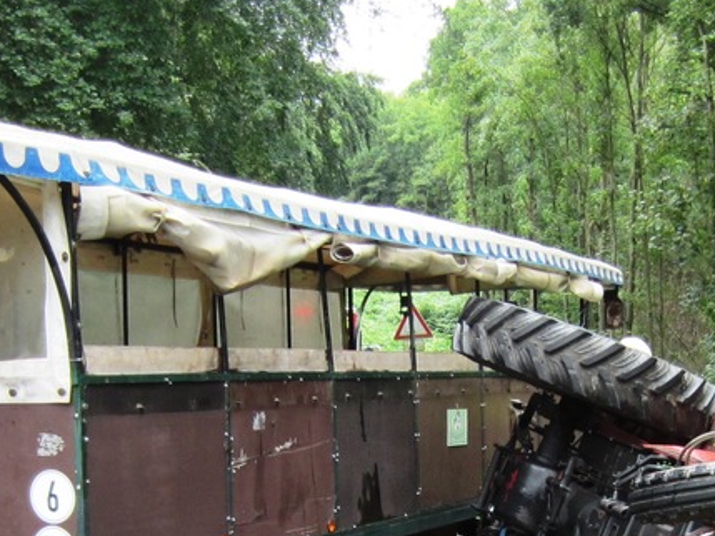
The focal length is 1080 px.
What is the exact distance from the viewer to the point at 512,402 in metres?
9.31

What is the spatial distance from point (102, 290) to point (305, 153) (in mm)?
11592

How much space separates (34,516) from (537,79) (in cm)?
2427

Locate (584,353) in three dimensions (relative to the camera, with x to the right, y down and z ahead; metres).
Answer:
(1.34, 0.51, 6.23)

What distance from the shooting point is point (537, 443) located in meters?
7.34

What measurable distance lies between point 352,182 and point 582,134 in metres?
7.92

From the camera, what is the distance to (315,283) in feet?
27.8

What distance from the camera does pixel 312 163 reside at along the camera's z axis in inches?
743

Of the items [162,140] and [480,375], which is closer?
[480,375]

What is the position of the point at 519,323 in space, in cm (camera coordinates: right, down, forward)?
(99, 34, 652)

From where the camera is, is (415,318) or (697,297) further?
(697,297)

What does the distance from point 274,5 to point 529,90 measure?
1466cm

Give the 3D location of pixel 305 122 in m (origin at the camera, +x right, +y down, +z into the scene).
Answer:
(-0.74, -2.24, 17.33)

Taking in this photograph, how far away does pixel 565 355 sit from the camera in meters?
6.25

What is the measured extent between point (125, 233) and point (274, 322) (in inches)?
104

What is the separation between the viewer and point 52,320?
16.7ft

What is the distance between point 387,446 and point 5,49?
799cm

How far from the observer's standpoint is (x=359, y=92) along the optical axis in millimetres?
21299

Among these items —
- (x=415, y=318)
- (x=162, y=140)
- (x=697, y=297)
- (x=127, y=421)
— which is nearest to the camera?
(x=127, y=421)

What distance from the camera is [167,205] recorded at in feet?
17.8

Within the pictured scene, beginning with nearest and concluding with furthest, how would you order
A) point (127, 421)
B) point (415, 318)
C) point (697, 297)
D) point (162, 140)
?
point (127, 421), point (415, 318), point (162, 140), point (697, 297)

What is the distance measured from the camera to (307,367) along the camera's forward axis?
267 inches
